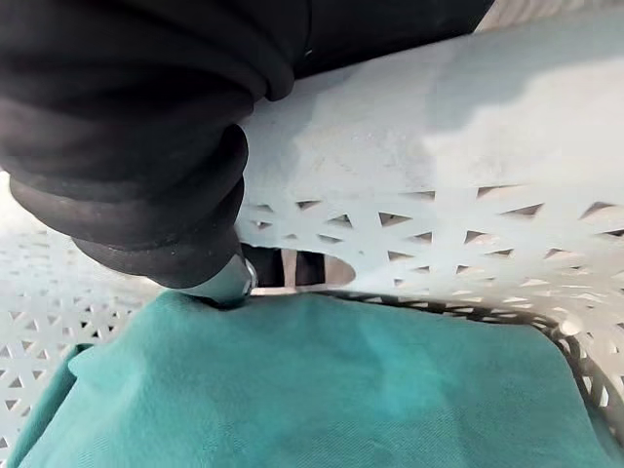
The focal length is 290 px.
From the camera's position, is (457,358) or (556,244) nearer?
(556,244)

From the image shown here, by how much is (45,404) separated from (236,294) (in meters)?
0.11

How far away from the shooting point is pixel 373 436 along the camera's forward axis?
101mm

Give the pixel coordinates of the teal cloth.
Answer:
(313, 389)

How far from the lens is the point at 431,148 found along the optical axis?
0.07 m

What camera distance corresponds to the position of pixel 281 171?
72mm

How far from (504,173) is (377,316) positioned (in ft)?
0.24

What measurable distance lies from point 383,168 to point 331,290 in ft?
0.24

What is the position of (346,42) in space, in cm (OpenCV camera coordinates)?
(0.8, -3.7, 5.4)

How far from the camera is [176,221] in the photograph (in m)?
0.06

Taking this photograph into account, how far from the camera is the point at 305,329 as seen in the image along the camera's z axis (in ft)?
0.37

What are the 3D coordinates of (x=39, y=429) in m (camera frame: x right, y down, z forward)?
(-0.117, 0.082, 0.128)

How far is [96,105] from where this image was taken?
40 millimetres

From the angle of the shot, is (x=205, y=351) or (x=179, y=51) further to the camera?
(x=205, y=351)

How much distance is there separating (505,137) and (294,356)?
3.53 inches

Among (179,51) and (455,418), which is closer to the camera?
(179,51)

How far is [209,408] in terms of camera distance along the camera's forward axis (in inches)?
3.51

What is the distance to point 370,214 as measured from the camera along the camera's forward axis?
0.08m
